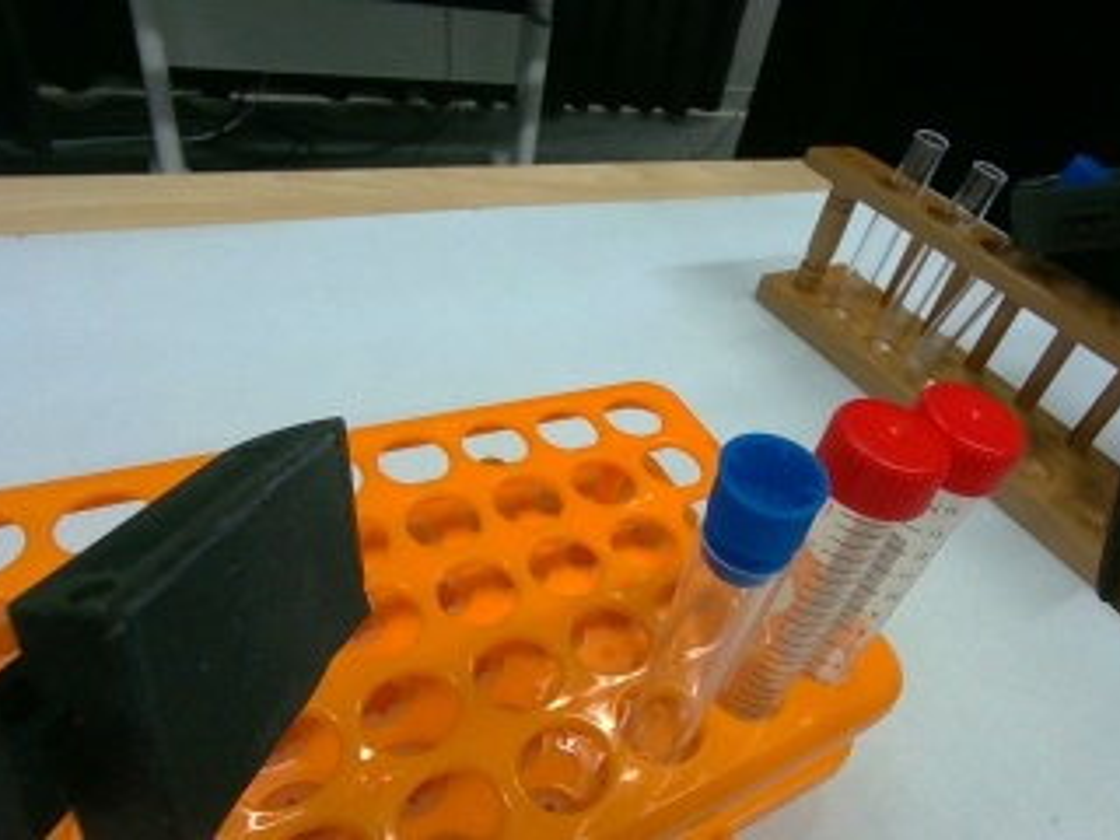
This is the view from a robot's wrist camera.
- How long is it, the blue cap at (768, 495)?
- 0.023 m
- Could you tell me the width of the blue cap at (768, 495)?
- 0.014 m
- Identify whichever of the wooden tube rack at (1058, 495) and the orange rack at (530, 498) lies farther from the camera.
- the wooden tube rack
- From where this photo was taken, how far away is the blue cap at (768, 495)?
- 0.111 m
